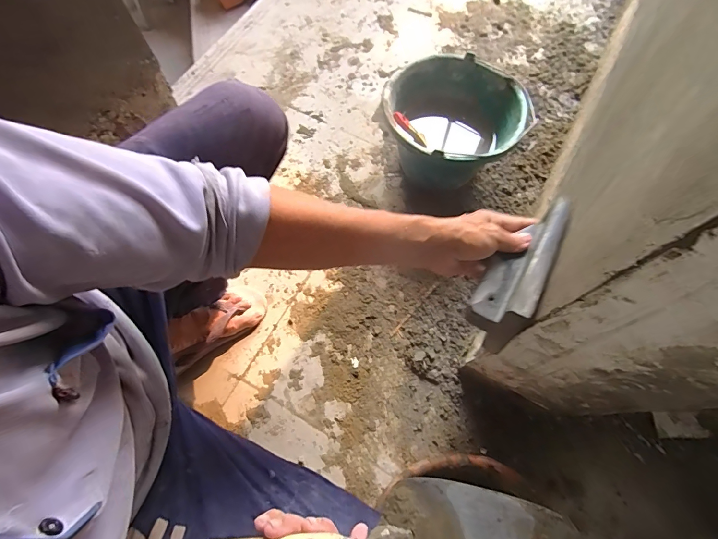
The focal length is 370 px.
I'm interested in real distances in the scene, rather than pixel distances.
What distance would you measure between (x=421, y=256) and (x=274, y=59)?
0.885 metres

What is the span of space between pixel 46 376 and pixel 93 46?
0.681 metres

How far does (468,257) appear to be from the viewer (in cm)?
40.3

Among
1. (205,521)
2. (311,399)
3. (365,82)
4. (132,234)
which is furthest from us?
(365,82)

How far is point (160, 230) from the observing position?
24.2cm

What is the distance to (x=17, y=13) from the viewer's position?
1.809 feet

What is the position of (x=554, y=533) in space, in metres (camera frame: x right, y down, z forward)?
(0.160, 0.216, 0.304)

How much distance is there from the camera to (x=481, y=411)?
2.161 feet

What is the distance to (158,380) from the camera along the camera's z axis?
0.370 metres

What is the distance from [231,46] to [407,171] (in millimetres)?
626

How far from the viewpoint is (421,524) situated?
0.332 meters

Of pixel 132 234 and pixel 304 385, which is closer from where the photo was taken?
pixel 132 234

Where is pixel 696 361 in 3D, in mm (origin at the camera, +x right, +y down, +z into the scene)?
(247, 67, 272)

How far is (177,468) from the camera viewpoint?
0.378 m

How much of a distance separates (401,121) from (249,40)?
0.615 meters

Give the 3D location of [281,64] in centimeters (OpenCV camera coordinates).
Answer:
(-21.0, -55.6, 100.7)

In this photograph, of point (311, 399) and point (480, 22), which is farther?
point (480, 22)

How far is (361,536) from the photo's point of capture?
322 mm

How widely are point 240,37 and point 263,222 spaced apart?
973mm

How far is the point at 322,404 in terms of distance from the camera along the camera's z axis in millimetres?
680

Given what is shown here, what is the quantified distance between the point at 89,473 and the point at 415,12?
4.122ft

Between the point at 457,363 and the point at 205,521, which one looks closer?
the point at 205,521

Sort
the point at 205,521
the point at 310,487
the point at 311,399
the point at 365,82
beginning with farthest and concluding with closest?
the point at 365,82
the point at 311,399
the point at 310,487
the point at 205,521
